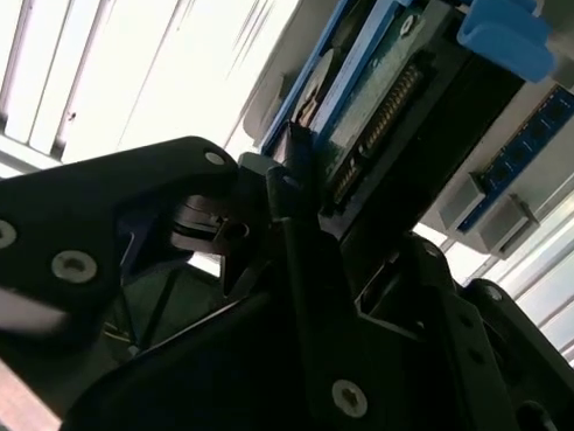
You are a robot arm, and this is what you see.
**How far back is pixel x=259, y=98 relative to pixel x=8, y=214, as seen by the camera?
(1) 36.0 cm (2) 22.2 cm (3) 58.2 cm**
2

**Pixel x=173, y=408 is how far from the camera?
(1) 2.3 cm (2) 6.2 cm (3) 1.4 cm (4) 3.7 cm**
2

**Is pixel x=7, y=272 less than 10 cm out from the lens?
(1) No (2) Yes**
2

